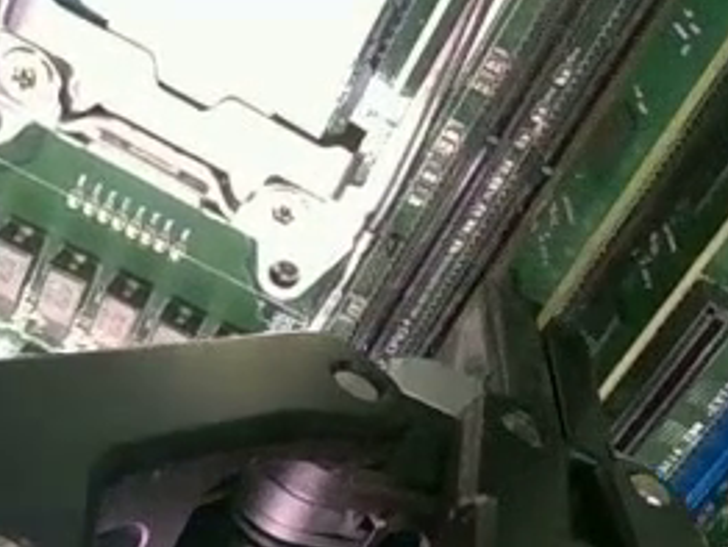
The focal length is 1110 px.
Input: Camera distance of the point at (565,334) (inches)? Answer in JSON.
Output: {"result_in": 6.4}
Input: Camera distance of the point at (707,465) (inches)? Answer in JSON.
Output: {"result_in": 7.8}
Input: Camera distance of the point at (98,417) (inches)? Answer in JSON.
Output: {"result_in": 3.7}
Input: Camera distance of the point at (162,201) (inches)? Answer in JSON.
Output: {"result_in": 7.7}
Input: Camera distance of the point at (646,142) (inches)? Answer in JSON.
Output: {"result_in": 6.5}
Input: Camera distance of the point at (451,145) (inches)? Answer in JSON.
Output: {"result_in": 7.3}
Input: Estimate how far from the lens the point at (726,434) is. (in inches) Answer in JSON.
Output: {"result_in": 7.7}
